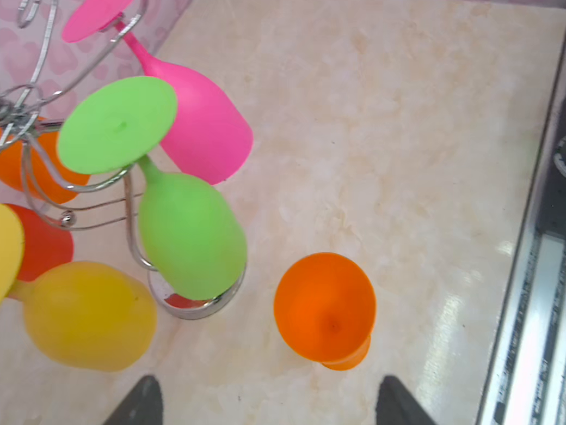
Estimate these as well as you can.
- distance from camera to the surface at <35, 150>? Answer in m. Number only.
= 0.286
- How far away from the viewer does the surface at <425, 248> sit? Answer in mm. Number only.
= 472
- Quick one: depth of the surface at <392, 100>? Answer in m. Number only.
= 0.568
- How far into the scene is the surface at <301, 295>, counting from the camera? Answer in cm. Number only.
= 34.4
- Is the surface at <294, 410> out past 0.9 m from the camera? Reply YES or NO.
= NO.
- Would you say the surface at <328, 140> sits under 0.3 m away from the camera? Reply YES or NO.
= NO.
